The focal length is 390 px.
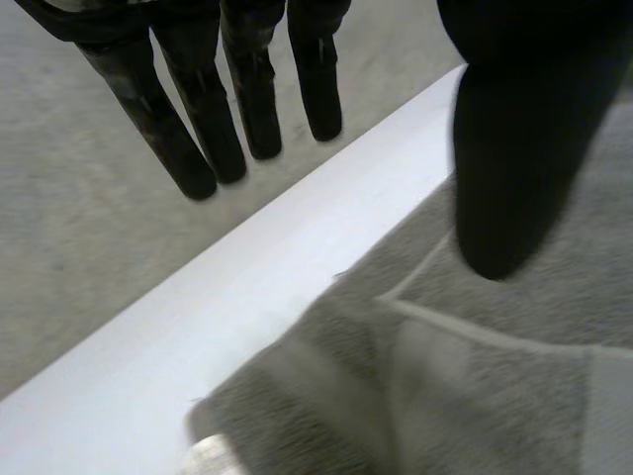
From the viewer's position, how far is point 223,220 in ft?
2.08

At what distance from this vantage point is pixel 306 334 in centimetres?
28.5

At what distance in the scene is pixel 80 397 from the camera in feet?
1.36

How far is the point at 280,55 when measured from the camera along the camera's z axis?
647 millimetres

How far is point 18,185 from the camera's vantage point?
48.6cm

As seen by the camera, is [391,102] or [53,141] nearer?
[53,141]

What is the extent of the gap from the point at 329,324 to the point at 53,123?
460mm

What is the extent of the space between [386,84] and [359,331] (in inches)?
25.00

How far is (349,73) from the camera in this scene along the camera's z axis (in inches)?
28.50

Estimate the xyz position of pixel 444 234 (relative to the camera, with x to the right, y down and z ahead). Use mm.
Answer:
(104, -6, 316)

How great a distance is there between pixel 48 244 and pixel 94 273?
0.07 metres

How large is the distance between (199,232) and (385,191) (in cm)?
31.4

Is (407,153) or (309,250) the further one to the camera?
(407,153)

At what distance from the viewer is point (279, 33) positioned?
0.64m

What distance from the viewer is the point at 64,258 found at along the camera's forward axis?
1.717ft

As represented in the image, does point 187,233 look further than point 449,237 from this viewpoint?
Yes

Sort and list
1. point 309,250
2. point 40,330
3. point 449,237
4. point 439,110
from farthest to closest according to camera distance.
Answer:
1. point 439,110
2. point 40,330
3. point 309,250
4. point 449,237

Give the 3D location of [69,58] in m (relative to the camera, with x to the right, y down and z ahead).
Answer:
(-0.320, -0.235, 0.497)

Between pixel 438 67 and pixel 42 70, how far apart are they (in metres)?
0.72

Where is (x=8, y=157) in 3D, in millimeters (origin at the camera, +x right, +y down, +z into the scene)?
(-383, -103, 477)

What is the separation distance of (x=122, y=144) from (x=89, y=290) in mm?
210

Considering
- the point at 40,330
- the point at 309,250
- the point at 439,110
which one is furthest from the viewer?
the point at 439,110

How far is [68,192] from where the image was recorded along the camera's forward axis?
1.691 ft
